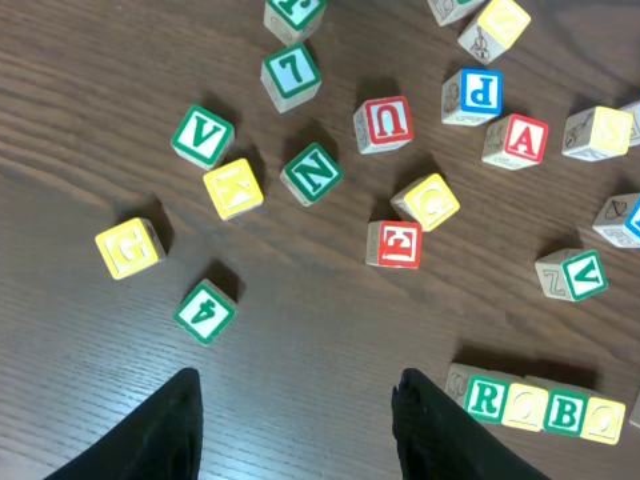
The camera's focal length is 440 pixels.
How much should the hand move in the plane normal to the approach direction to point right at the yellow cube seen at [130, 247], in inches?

4.0 inches to the left, 1.9 inches down

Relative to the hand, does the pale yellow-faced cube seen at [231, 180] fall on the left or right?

Left

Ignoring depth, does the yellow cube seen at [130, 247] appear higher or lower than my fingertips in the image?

Higher

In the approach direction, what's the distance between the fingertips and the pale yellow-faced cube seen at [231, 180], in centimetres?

19.3 centimetres

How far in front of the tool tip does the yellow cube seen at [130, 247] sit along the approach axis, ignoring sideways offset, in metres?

0.167 metres

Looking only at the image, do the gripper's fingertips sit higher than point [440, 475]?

Yes

